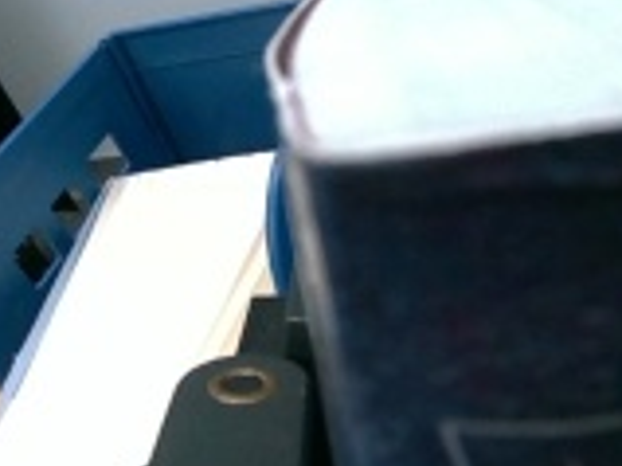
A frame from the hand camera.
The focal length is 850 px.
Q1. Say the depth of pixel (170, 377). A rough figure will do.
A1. 7 in

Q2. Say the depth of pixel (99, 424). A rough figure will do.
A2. 7 in

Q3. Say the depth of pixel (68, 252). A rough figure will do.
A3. 9 in

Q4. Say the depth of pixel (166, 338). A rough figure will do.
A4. 7 in

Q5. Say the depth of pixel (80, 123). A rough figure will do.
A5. 9 in

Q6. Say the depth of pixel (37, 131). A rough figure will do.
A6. 9 in

